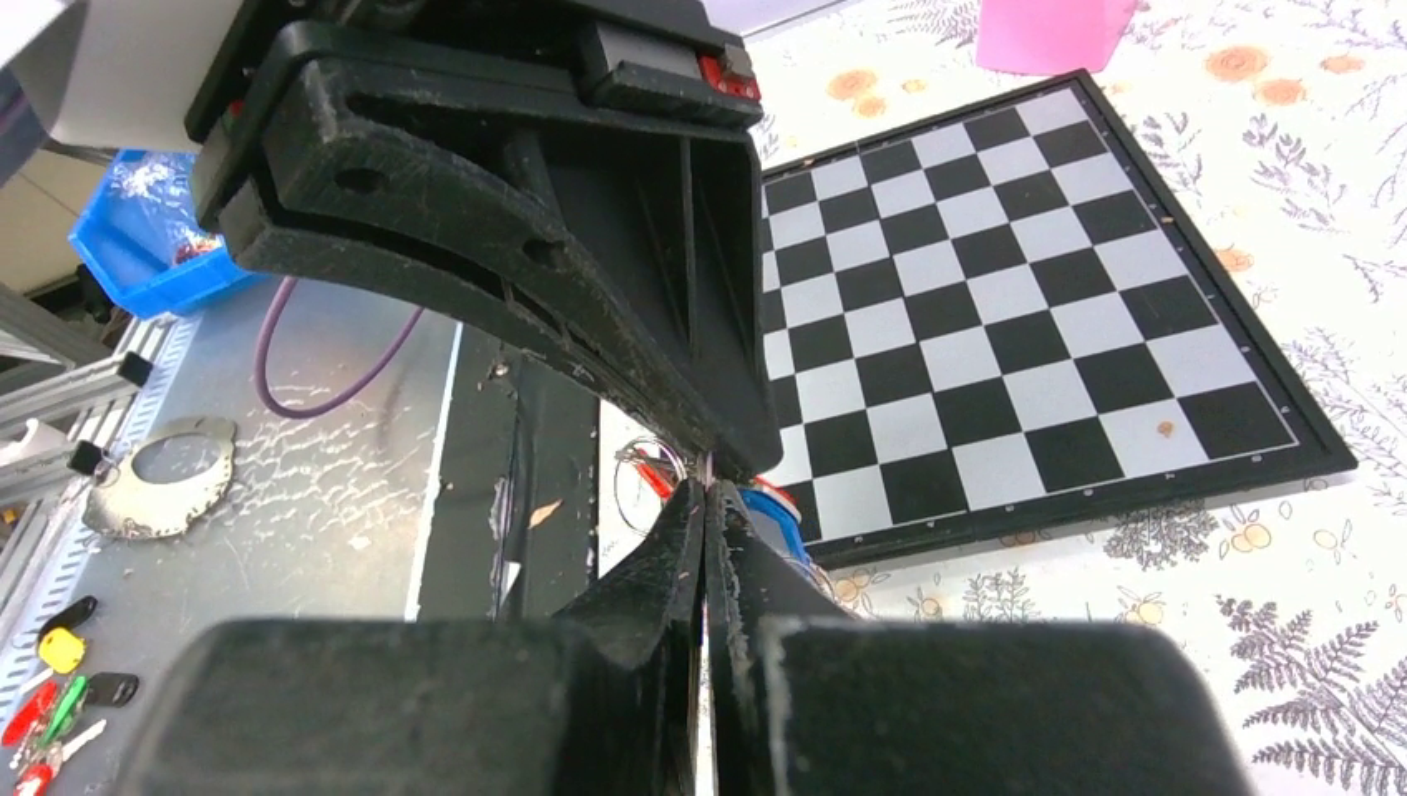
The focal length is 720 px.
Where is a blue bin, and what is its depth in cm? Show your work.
Location: (120, 239)
Opposite edges: (96, 191), (202, 306)
Size in the image = √((202 - 96)² + (306 - 191)²) = 156 px
Real size ≈ 15.5 cm
Depth = focal length × real size / size in the image = 720 × 15.5 / 156 = 71.5 cm
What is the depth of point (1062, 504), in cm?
33.3
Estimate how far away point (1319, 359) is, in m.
0.349
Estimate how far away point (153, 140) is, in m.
0.126
